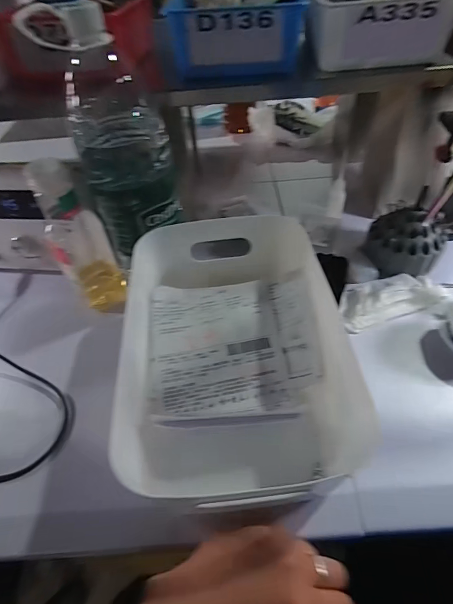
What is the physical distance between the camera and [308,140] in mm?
765

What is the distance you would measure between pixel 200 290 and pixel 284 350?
0.13m

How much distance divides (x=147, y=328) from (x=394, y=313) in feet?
1.02

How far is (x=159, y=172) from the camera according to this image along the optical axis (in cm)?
39.0

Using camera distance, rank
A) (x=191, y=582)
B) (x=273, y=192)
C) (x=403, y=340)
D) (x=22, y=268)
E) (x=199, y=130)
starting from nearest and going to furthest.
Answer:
(x=191, y=582) < (x=403, y=340) < (x=22, y=268) < (x=273, y=192) < (x=199, y=130)

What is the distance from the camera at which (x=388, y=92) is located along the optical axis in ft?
1.72

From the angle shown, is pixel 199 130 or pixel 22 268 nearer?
pixel 22 268

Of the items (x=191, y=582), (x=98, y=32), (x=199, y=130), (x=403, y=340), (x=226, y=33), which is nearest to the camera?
(x=191, y=582)

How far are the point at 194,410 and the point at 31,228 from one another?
35.8 cm

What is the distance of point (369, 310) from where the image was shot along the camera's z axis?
0.45 meters

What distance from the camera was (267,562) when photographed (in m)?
0.26

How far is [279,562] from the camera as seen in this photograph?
0.844ft

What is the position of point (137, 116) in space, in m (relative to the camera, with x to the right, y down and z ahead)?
(-0.091, -0.190, 0.356)

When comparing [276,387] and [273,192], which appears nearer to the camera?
[276,387]

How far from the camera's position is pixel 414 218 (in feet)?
1.51

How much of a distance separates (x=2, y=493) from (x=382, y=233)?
1.787ft

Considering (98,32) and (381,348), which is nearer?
(98,32)

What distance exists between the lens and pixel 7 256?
20.98 inches

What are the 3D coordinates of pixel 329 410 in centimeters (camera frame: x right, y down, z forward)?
(10.5, 11.0, 35.4)

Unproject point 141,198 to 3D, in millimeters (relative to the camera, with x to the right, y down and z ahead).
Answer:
(-95, -116, 391)

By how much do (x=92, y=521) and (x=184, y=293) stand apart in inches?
10.59

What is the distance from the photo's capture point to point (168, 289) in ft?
1.44

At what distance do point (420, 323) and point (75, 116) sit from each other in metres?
0.46
